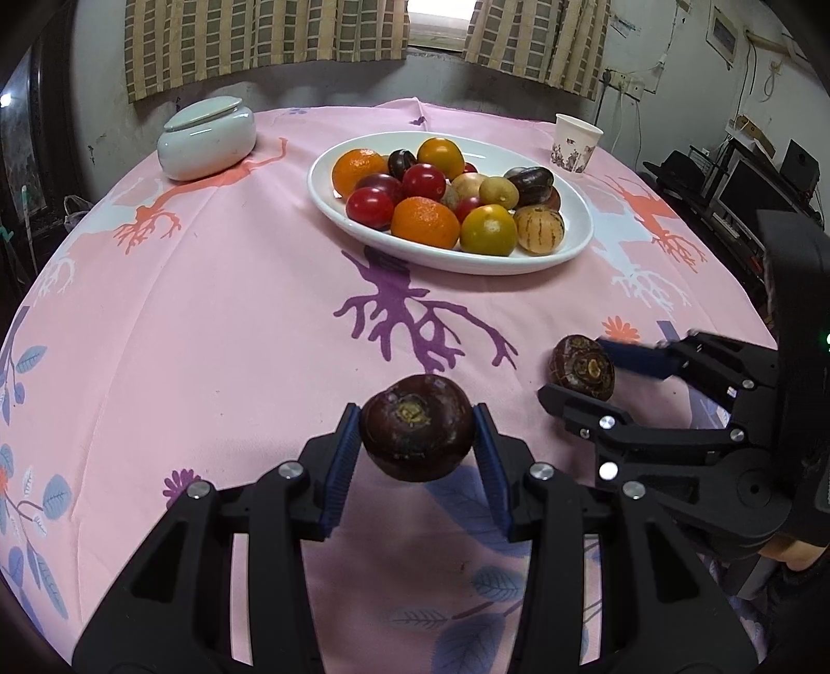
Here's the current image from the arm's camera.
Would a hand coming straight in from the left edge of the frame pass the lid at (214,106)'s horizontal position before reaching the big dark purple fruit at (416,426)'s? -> Yes
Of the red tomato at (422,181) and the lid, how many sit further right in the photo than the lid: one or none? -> One
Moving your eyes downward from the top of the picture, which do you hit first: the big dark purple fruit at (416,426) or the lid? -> The lid
